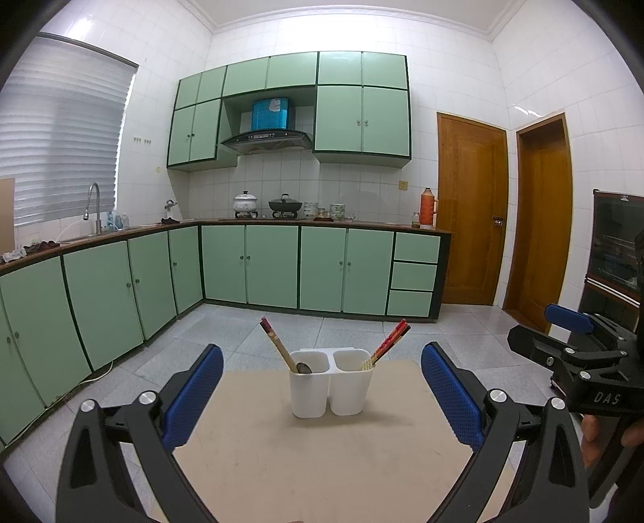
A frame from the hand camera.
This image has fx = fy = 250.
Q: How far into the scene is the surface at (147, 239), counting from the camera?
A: It's roughly 1.35 m from the lens.
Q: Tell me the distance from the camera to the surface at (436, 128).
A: About 1.99 m.
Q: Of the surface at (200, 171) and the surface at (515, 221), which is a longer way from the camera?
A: I think the surface at (200, 171).
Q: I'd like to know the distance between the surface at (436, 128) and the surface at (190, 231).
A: ~2.55 m
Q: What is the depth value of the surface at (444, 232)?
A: Maybe 1.75 m.
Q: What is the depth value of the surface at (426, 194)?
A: About 1.88 m.
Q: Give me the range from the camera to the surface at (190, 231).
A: Approximately 1.89 m.
